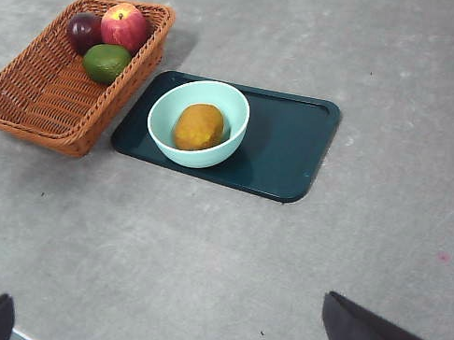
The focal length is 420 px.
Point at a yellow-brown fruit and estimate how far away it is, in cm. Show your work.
Position in the image: (199, 126)
Edges: (175, 127), (223, 127)
Apparent span = 223 - 175 = 48 px
Physical span ~ 5.8 cm
Distance = focal length * physical span / apparent span = 420 * 5.8 / 48 = 50.8 cm
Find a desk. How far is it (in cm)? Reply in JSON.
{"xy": [235, 282], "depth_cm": 42.7}
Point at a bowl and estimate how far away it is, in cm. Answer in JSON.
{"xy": [170, 133], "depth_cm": 52.5}
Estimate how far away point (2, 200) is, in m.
0.550
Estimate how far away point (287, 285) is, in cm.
41.6
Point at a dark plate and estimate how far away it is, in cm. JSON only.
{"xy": [291, 142], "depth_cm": 51.5}
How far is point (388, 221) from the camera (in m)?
0.436
